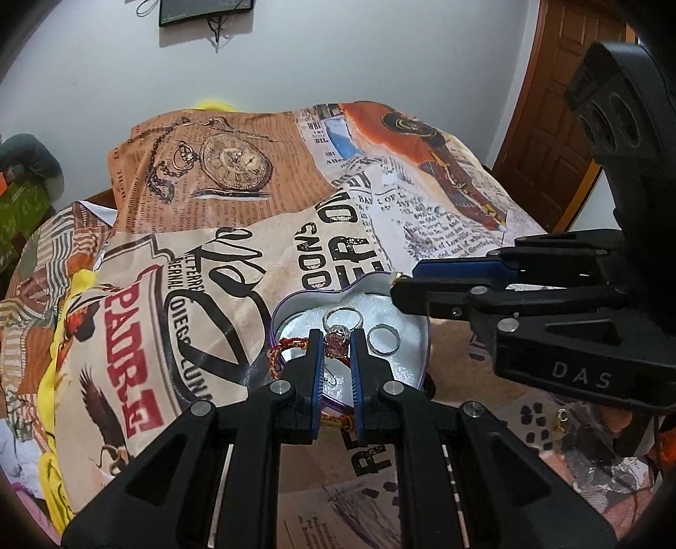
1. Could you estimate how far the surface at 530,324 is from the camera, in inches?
2.4
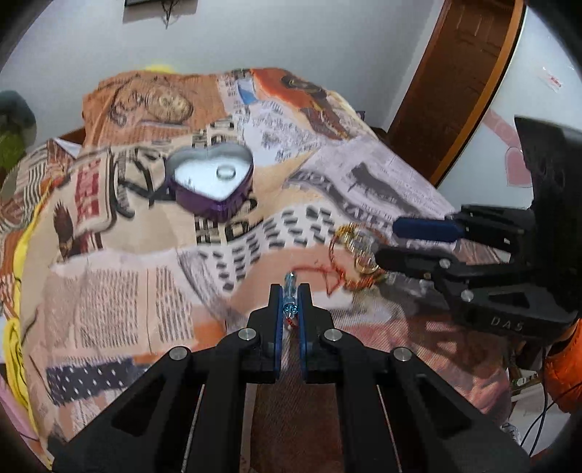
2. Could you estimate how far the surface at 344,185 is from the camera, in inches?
9.8
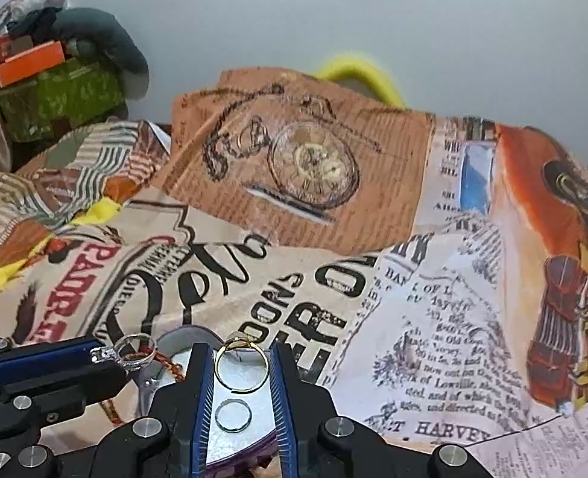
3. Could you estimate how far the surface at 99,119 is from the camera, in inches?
55.6
